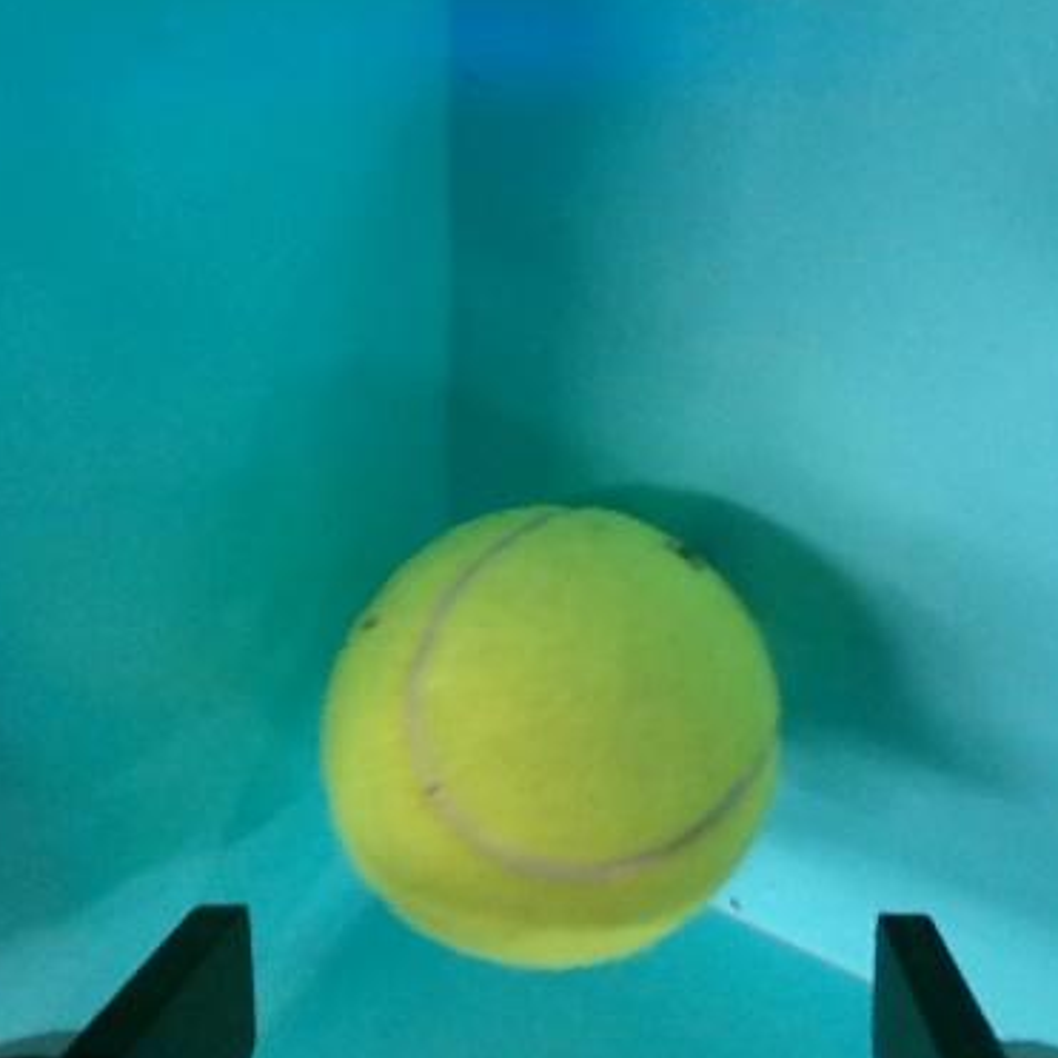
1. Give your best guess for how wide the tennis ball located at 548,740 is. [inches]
The tennis ball located at 548,740 is approximately 2.5 inches in width.
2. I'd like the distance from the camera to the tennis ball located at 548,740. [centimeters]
Relative to the camera, the tennis ball located at 548,740 sits at a depth of 14.3 centimeters.
